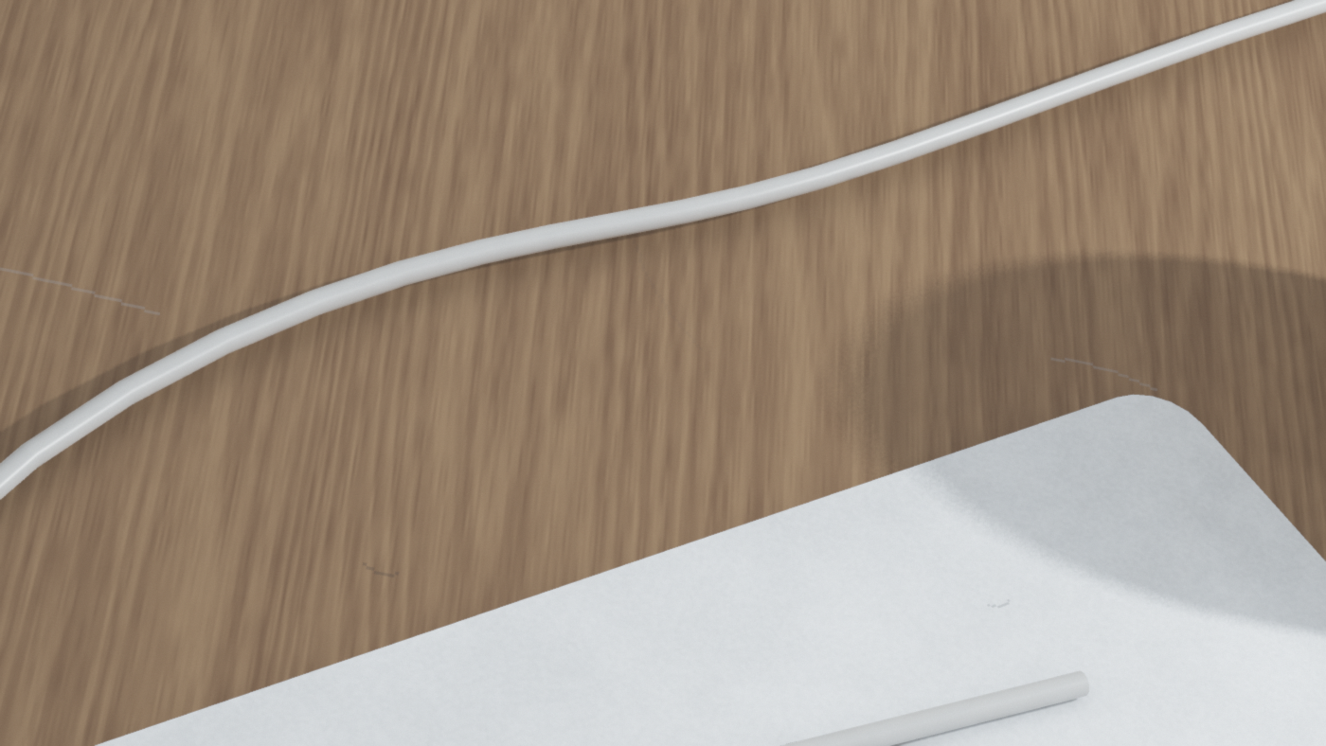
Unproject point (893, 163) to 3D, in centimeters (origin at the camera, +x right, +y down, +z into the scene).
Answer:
(3.3, -3.0, 49.8)

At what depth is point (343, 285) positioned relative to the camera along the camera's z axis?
17.81 inches

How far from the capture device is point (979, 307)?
0.486 meters

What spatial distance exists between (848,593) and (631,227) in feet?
0.217

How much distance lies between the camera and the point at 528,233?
1.534 ft

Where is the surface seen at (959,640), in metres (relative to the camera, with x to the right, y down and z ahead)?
(0.038, 0.034, 0.437)

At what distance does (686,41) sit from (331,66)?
55 millimetres

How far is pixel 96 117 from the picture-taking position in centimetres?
47.3

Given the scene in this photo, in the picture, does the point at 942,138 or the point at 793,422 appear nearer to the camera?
the point at 793,422

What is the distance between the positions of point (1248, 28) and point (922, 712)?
0.529 feet

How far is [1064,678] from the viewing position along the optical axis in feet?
1.416

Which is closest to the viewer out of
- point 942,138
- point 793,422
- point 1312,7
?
point 793,422

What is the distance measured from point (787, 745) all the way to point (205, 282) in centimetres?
10.3

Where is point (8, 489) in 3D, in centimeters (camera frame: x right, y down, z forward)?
(-7.9, 1.4, 41.7)

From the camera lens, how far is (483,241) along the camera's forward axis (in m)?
0.464

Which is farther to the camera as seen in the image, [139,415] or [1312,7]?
[1312,7]

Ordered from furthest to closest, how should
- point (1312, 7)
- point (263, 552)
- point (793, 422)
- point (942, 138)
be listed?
point (1312, 7) → point (942, 138) → point (793, 422) → point (263, 552)

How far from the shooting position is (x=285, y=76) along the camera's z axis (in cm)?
48.8

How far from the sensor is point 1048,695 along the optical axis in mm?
430

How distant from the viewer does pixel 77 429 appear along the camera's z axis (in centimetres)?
42.5

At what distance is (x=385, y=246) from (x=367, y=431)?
0.115 feet

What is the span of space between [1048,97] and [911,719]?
128 millimetres
